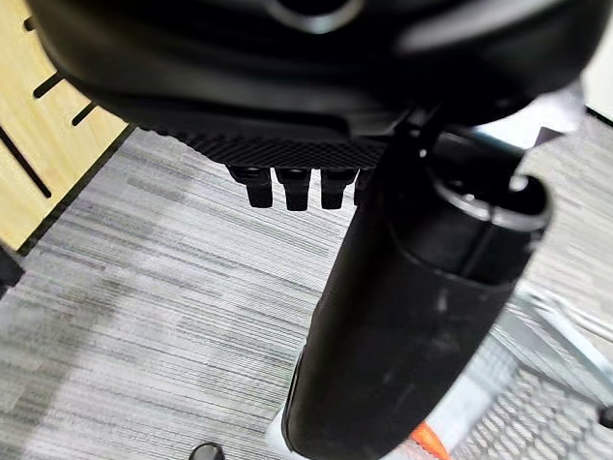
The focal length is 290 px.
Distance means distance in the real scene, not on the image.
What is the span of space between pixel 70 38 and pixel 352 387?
8.6cm

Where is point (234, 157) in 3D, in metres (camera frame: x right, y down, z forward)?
(-0.021, -0.021, 0.088)

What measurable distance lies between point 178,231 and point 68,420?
399mm

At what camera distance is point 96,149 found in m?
0.652

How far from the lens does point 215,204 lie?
784mm

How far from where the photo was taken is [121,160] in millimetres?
772

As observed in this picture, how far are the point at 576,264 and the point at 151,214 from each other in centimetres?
145.1

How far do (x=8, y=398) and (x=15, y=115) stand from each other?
0.457 metres

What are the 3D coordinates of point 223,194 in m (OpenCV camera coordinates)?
(-0.221, -0.094, 0.806)

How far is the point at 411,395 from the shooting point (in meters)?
0.068

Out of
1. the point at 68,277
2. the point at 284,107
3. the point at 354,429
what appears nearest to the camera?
the point at 284,107

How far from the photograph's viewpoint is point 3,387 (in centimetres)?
50.0

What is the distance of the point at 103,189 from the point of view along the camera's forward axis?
0.723m

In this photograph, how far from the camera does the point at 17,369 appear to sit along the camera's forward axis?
51.8cm

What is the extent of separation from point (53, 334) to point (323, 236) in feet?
1.988

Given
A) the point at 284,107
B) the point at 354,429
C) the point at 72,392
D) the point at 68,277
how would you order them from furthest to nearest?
the point at 68,277 → the point at 72,392 → the point at 354,429 → the point at 284,107

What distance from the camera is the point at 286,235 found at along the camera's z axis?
2.606 feet

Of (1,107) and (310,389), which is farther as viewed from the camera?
(1,107)

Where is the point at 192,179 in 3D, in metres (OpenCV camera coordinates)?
(-0.299, -0.131, 0.802)

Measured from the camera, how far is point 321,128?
0.056m

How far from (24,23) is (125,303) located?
47.3cm

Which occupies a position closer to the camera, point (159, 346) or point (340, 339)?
point (340, 339)

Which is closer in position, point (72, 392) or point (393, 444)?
point (393, 444)
